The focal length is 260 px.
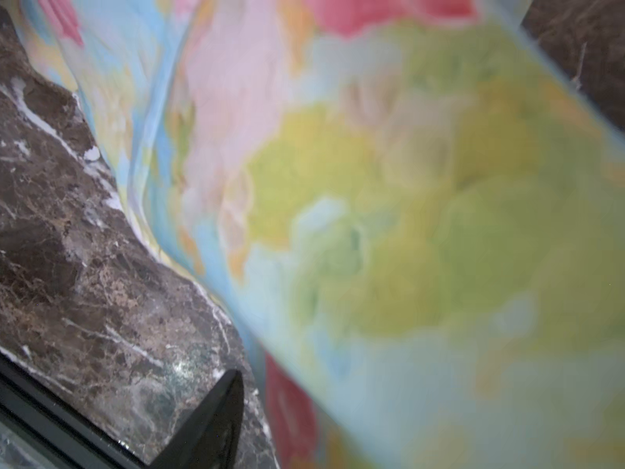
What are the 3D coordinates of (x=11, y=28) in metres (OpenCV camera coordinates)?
(-0.171, -0.109, 0.149)

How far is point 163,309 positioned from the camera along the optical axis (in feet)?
0.533

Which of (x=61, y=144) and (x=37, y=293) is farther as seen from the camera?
(x=37, y=293)

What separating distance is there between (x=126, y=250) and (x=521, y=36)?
0.217 m

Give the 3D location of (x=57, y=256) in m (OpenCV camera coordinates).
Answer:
(-0.170, 0.013, 0.175)

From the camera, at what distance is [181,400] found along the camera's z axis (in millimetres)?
174

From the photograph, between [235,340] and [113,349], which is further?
[113,349]

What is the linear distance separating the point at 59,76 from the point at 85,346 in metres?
0.162

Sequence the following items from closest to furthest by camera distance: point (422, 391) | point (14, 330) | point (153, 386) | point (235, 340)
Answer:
point (422, 391)
point (235, 340)
point (153, 386)
point (14, 330)

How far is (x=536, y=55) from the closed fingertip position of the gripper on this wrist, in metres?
0.142

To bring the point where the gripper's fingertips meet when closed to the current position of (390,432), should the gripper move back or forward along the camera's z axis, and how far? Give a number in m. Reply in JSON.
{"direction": "back", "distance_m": 0.017}

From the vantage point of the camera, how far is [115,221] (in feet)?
0.521

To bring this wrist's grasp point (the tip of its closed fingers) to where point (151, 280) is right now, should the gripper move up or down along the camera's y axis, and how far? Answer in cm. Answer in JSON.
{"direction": "up", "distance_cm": 2.4}

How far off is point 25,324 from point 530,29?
0.339m

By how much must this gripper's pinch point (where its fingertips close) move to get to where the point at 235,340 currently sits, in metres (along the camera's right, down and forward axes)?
(-0.045, 0.008, 0.060)

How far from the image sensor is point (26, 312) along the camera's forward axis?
193 mm

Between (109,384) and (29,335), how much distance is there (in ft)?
0.242

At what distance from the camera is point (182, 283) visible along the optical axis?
6.12 inches

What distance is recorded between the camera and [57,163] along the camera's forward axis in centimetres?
16.1

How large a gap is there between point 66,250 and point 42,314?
0.187 ft

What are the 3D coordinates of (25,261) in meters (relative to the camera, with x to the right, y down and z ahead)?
(-0.200, 0.018, 0.183)

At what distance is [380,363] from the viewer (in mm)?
83

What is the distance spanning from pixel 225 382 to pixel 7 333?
240 mm

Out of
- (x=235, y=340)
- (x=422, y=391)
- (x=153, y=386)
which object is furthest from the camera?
(x=153, y=386)

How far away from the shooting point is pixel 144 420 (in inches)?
7.30

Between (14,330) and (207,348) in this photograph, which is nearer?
(207,348)

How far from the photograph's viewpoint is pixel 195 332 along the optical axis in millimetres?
160
